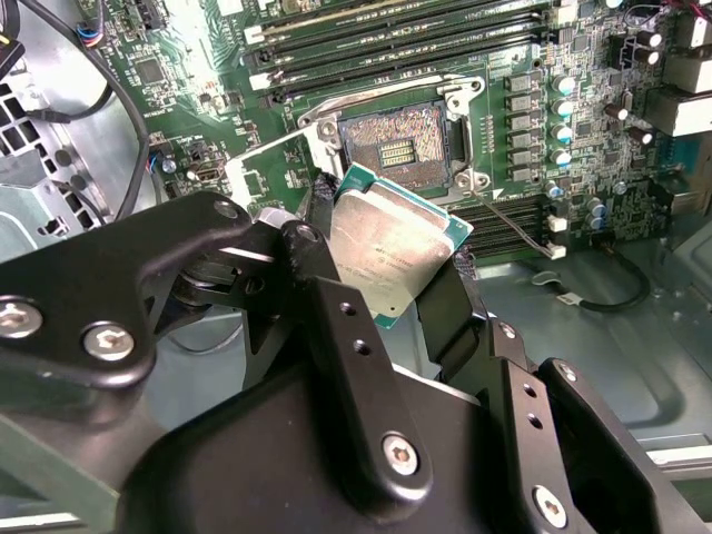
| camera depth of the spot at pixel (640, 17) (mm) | 212 |
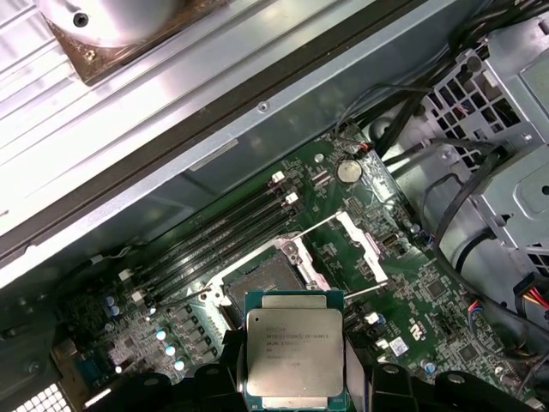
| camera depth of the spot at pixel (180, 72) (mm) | 313 |
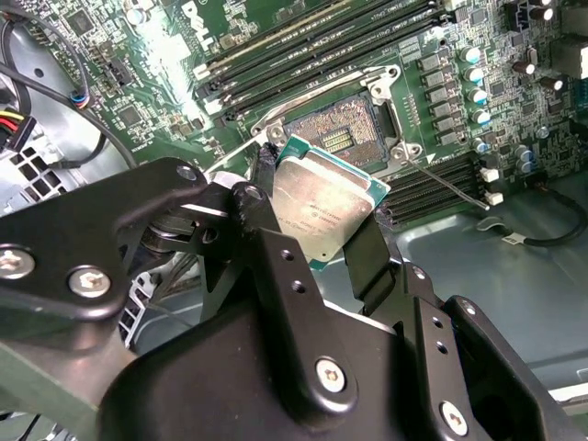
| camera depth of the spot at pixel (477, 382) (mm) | 97 |
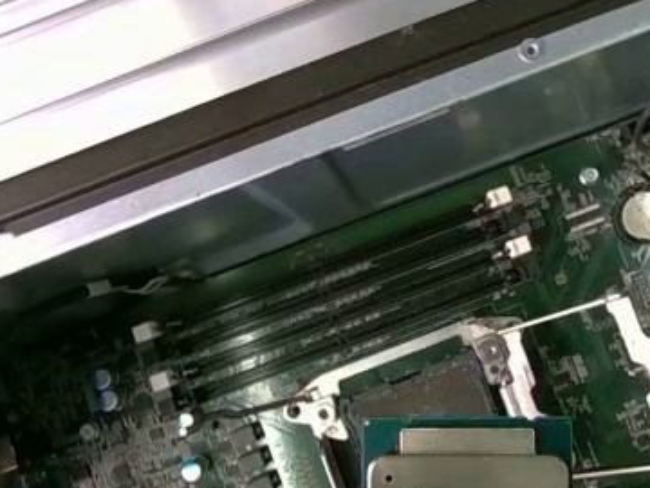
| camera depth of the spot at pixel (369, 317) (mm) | 290 |
